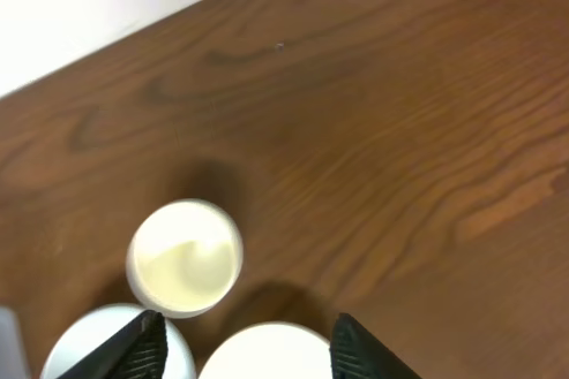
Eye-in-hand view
What is the separation between the fingertips and the white bowl at x=184, y=257?
=> 24.3 centimeters
